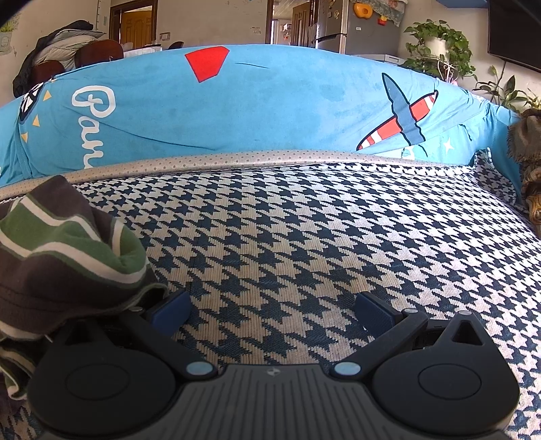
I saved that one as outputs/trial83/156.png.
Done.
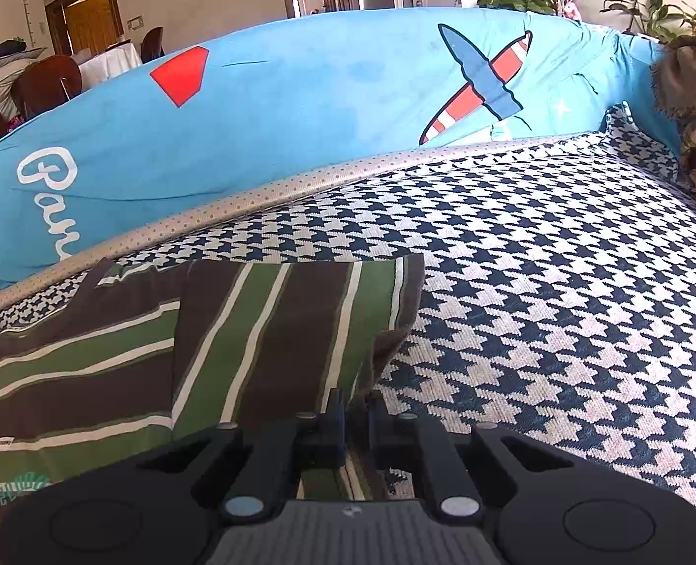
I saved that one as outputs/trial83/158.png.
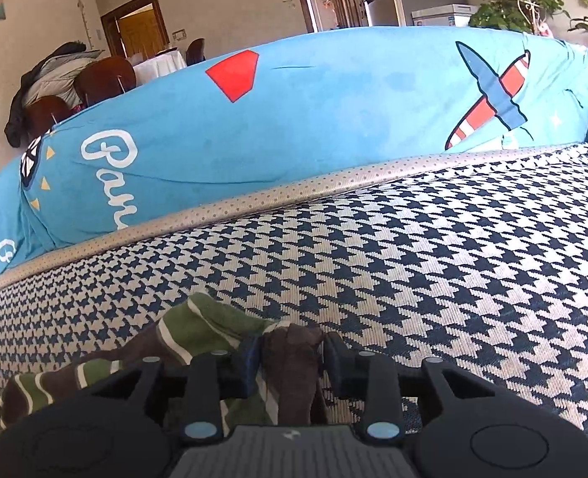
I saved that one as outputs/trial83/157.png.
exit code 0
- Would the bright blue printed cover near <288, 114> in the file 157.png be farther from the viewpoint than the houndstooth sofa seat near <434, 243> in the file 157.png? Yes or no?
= yes
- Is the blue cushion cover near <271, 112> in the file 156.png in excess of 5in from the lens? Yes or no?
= yes
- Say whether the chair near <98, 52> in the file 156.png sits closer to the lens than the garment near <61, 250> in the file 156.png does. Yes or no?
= no
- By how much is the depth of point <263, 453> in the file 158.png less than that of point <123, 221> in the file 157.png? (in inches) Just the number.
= 11.0
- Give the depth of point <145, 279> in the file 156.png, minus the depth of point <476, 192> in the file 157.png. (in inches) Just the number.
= -5.6
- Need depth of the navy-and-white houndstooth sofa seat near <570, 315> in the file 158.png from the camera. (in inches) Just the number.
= 7.2
